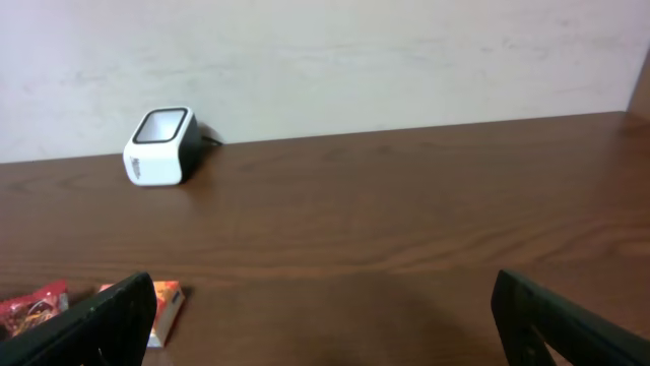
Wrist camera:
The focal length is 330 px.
(1) Tell me the sideways offset of the red snack bag at (25, 310) relative to the end effector.
Solution: 244 mm to the left
(2) Range to the red snack bag at (25, 310)?
Solution: Roughly 268 mm
